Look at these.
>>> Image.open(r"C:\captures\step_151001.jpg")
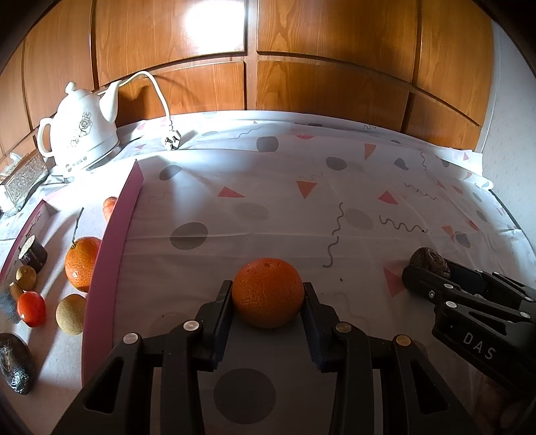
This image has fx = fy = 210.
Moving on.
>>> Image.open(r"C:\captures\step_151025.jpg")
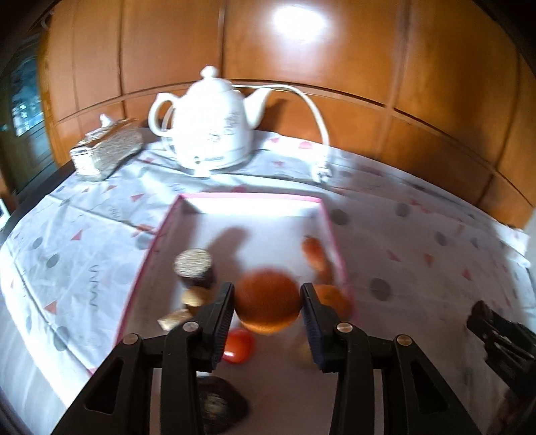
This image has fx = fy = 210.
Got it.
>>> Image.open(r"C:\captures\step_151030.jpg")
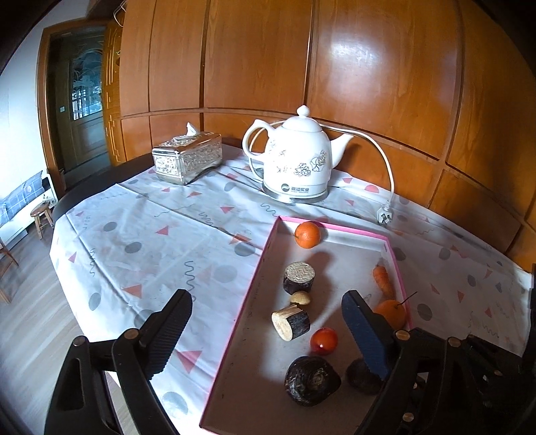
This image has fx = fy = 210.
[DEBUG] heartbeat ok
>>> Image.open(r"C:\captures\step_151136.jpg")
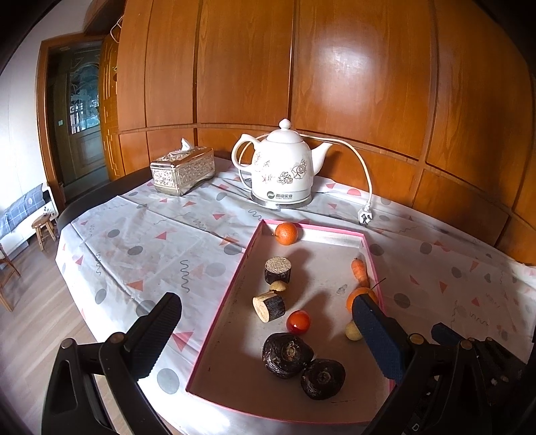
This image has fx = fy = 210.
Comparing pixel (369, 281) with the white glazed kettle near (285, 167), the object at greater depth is the white glazed kettle near (285, 167).
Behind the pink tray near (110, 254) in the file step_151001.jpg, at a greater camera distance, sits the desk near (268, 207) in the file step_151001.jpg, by 7.3 cm.
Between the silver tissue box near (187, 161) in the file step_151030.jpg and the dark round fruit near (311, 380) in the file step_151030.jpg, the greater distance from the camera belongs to the silver tissue box.
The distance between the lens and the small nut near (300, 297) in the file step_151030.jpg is 20.4 cm.
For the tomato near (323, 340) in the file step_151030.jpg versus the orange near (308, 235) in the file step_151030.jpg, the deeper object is the orange.
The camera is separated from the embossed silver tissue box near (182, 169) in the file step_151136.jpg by 48.7 cm.
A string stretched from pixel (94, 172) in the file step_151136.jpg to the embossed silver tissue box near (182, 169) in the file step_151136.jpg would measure 361.3 cm.
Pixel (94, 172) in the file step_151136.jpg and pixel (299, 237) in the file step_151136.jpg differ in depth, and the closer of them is pixel (299, 237) in the file step_151136.jpg.
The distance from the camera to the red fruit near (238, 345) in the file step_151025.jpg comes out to 13.0 cm.
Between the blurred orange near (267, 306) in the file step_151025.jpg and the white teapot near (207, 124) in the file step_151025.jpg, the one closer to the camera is the blurred orange.
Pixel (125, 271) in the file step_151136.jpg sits 27.3 cm from the camera.
